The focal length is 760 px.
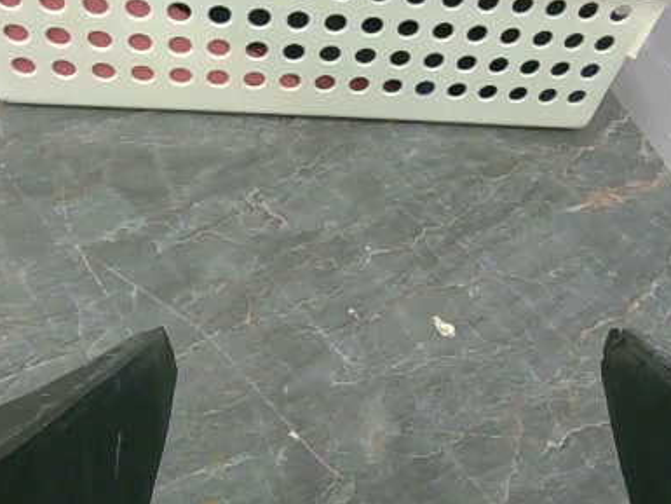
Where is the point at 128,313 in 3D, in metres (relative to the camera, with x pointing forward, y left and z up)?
(0.263, 0.070, -0.021)

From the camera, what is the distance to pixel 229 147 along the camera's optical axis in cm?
32.2

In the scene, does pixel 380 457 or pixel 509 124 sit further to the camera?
pixel 509 124

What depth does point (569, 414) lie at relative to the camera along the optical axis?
260 mm

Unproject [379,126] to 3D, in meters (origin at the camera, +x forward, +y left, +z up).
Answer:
(0.344, -0.021, 0.057)

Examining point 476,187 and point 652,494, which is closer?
point 652,494

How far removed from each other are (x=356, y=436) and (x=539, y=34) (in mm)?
187

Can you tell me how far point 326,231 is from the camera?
0.300m

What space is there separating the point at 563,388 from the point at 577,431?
1.7 centimetres

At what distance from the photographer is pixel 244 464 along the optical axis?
9.20 inches

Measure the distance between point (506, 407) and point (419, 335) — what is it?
40 mm

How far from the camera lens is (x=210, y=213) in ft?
0.973

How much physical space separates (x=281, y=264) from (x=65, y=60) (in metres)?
0.120

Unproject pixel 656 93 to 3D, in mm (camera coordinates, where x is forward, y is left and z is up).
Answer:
(404, -178, 88)

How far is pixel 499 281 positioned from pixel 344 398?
0.084 m

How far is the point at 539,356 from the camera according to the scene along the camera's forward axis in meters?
0.274

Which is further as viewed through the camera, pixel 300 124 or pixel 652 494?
pixel 300 124

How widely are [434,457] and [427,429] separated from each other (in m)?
0.010

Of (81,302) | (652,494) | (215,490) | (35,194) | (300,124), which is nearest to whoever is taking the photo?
(652,494)

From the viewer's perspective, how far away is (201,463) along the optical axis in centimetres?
23.3

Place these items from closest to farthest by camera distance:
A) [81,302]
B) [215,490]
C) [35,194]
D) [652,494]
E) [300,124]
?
1. [652,494]
2. [215,490]
3. [81,302]
4. [35,194]
5. [300,124]

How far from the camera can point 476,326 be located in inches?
11.00

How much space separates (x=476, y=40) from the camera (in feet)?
1.021
